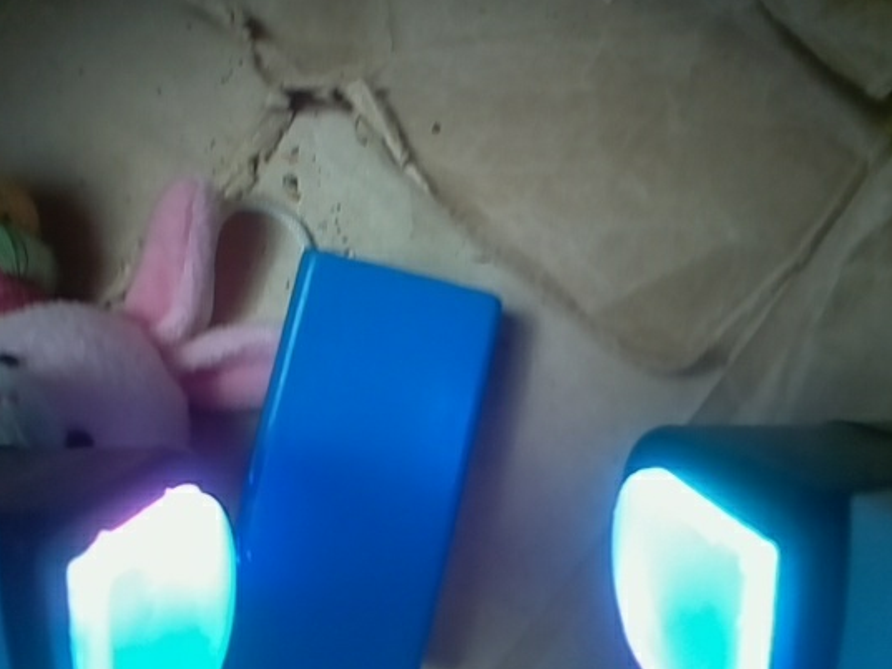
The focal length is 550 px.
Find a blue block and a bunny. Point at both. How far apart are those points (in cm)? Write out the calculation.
Blue block: pixel (356, 475), depth ≈ 7.6 cm
Bunny: pixel (53, 372), depth ≈ 7.4 cm
Offset in the image plane ≈ 4.4 cm
Depth offset = 7.6 - 7.4 = 0.2 cm
Straight-line distance = √(offset in the image plane² + depth offset²) = √(4.4² + 0.2²) = 4.4 cm
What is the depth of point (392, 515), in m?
0.08
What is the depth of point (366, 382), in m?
0.08
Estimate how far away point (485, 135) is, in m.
0.09
